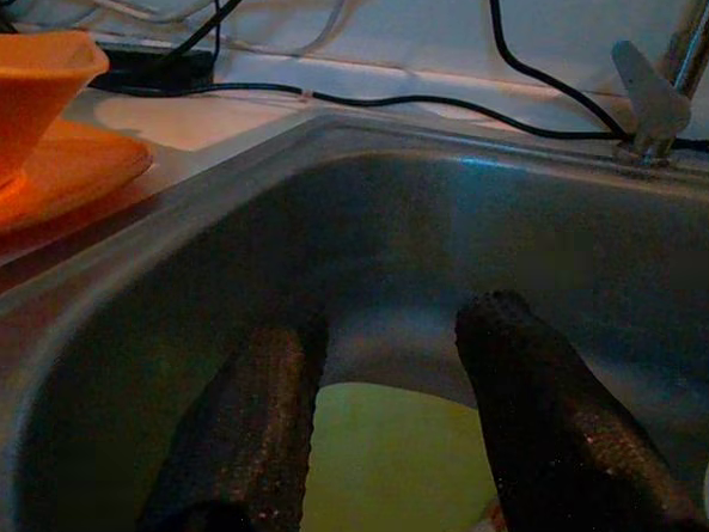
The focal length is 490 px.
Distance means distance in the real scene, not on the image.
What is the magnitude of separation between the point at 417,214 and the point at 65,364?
0.27 metres

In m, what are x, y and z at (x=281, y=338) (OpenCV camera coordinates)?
(-0.012, 0.012, 0.078)

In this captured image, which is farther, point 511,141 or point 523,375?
point 511,141

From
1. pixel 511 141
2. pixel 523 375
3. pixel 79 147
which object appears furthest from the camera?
pixel 511 141

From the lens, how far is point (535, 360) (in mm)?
73

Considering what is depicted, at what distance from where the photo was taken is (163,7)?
46.3 centimetres

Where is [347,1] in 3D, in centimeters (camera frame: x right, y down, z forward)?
(-0.6, -23.1, 41.6)

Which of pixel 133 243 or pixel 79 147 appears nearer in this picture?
pixel 133 243

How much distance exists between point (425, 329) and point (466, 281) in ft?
0.17

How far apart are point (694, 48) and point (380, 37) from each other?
9.46 inches

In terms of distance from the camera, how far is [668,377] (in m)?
0.36

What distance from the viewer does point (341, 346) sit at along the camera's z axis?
0.37 metres

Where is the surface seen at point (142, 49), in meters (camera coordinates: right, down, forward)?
(-0.204, -0.209, 0.463)

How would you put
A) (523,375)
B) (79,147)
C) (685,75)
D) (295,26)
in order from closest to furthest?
(523,375), (79,147), (685,75), (295,26)

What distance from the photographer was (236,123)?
0.38m

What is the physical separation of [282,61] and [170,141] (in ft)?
0.58

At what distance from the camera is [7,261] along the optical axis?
17.9 cm

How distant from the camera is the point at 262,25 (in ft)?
1.48

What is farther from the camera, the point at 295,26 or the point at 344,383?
the point at 295,26

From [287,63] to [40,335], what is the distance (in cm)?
37.6

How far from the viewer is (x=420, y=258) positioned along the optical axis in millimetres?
381

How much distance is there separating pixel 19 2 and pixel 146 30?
0.534 ft

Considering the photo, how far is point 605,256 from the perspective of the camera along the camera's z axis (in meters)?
0.35
